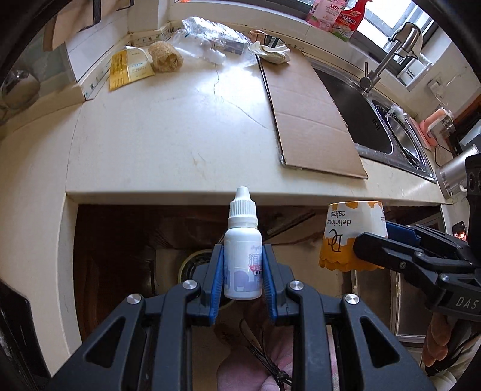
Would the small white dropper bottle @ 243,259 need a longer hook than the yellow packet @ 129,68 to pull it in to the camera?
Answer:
no
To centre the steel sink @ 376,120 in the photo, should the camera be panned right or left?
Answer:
right
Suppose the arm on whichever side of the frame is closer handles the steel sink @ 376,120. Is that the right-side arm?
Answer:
yes
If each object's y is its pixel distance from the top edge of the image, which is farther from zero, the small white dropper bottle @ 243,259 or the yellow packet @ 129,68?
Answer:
the small white dropper bottle
